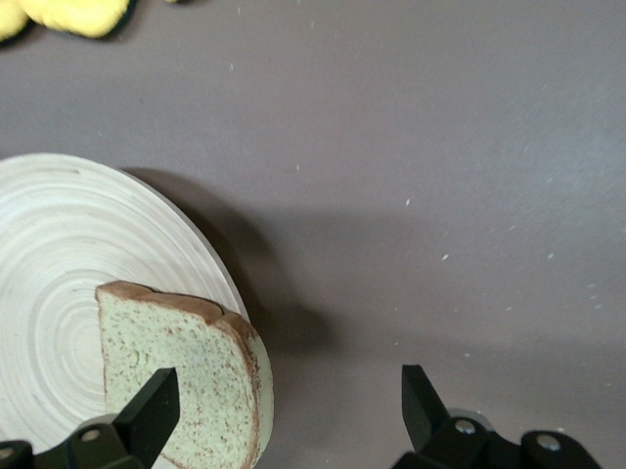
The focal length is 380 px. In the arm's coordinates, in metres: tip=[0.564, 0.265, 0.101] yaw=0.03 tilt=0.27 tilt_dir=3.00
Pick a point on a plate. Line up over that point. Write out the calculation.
Plate: at (83, 225)
Spot straight below the gripper: (335, 313)
Error right in the picture ≈ -0.181 m
Error up in the picture ≈ 0.062 m
Picture right, in the arm's axes = (cos(yaw), sin(yaw)) = (cos(0.03), sin(0.03)) = (1.000, 0.030)
Picture up, in the arm's axes = (-sin(yaw), cos(yaw)) = (-0.030, 1.000)
Move = error right × picture right + error up × picture up = -0.181 × (1.000, 0.030) + 0.062 × (-0.030, 1.000) = (-0.183, 0.057) m
New position = tip + move = (0.564, 0.265) + (-0.183, 0.057) = (0.381, 0.322) m
Distance to move = √((-0.183)² + 0.057²) = 0.192 m
Lined up already (within 0.02 m)? 0.192 ≥ 0.02, so no
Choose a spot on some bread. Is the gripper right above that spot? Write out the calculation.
Bread: at (151, 329)
Spot straight below the gripper: (335, 313)
Error right in the picture ≈ -0.119 m
Error up in the picture ≈ -0.007 m
Picture right, in the arm's axes = (cos(yaw), sin(yaw)) = (cos(0.03), sin(0.03)) = (1.000, 0.030)
Picture up, in the arm's axes = (-sin(yaw), cos(yaw)) = (-0.030, 1.000)
Move = error right × picture right + error up × picture up = -0.119 × (1.000, 0.030) + (-0.007) × (-0.030, 1.000) = (-0.119, -0.011) m
New position = tip + move = (0.564, 0.265) + (-0.119, -0.011) = (0.445, 0.254) m
Distance to move = √((-0.119)² + (-0.011)²) = 0.120 m
Lined up (within 0.02 m)? 0.120 ≥ 0.02, so no
